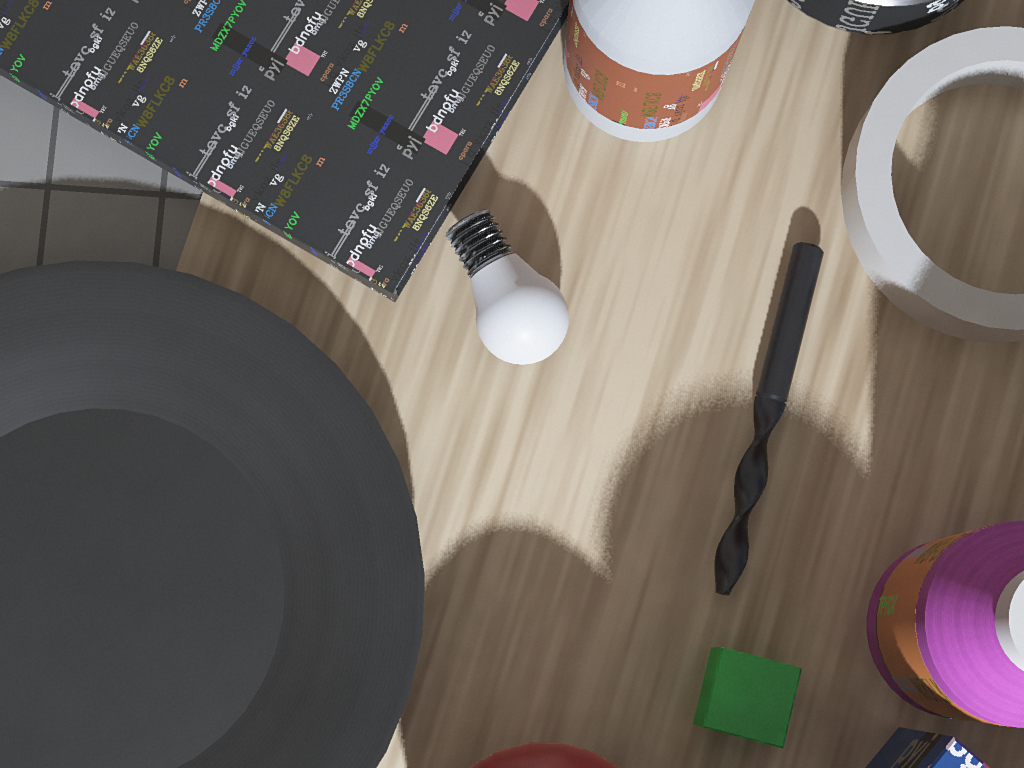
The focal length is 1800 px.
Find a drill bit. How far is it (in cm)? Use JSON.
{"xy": [768, 407], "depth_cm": 57.3}
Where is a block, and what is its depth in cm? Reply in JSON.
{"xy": [747, 696], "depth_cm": 54.0}
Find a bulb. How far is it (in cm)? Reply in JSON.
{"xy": [508, 294], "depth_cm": 55.7}
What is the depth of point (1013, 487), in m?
0.578
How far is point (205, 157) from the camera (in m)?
0.576
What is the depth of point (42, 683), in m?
0.562
